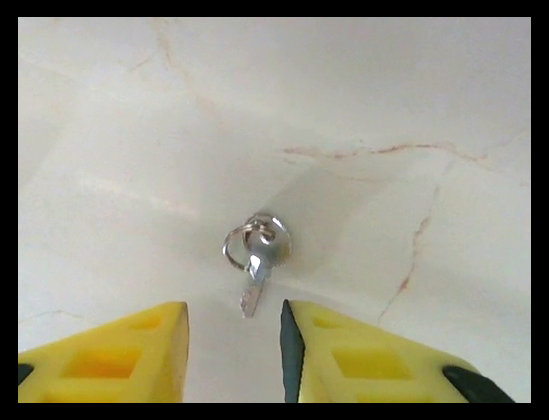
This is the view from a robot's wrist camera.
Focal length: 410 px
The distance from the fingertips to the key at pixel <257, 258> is 1.9 centimeters.
